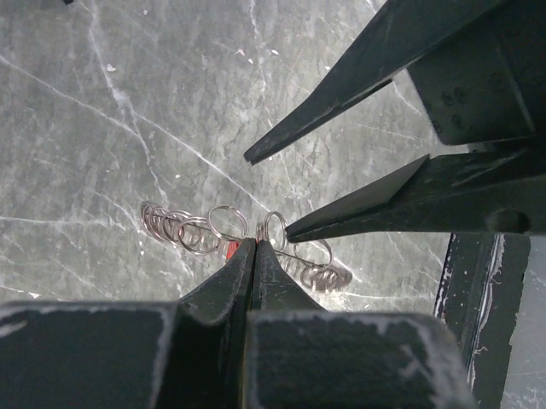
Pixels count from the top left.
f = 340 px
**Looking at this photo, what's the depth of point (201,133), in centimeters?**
about 38.2 cm

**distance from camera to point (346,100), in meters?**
about 0.101 m

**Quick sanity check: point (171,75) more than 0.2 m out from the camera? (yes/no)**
yes

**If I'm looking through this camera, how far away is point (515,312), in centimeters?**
about 43.2 cm

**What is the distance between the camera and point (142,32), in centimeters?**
about 37.5 cm

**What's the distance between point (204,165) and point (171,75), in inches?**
about 4.3 in

